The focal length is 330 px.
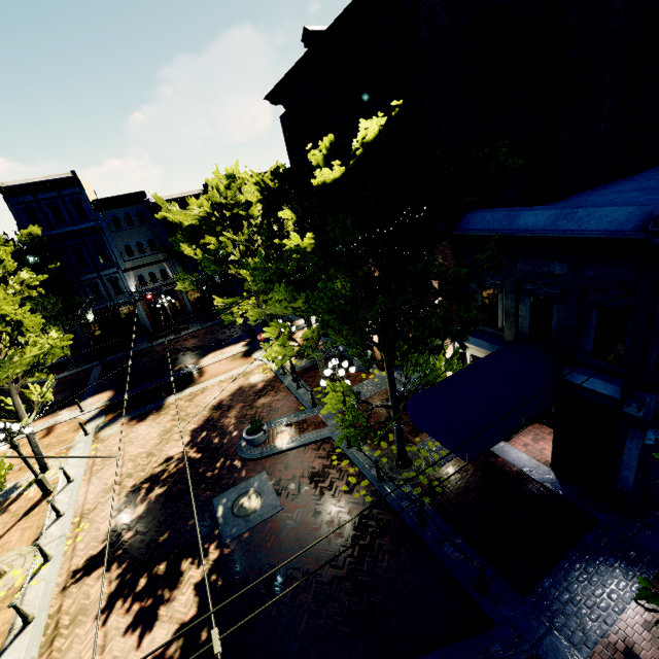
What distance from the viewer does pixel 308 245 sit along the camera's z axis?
6926mm

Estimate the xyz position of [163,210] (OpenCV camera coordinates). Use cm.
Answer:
(-1295, -926, 2566)

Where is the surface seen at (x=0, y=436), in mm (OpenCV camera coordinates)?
(-12262, 3972, 12281)

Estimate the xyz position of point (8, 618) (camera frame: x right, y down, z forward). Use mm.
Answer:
(-9187, 8273, 9438)

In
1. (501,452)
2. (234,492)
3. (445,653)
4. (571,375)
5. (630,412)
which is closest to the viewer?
(445,653)

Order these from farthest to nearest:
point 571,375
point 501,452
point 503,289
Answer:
point 501,452, point 503,289, point 571,375

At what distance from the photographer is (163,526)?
37.3 ft

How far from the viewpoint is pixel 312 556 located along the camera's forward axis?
9.41 meters

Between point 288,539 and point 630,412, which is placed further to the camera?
point 288,539

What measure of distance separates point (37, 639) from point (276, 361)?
1028 centimetres

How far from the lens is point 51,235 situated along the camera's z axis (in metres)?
26.8

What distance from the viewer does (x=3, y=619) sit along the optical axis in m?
9.45

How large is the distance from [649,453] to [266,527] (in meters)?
10.6

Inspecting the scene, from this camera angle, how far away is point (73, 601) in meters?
9.61

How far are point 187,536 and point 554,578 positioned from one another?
10.4m

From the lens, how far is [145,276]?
31031 mm

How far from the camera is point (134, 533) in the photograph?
37.2ft

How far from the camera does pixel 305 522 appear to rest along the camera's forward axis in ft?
34.2

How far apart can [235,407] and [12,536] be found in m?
9.18

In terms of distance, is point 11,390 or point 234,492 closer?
point 234,492

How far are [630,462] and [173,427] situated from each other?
57.9 feet

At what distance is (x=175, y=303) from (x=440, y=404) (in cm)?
3121

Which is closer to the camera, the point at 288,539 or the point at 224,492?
the point at 288,539
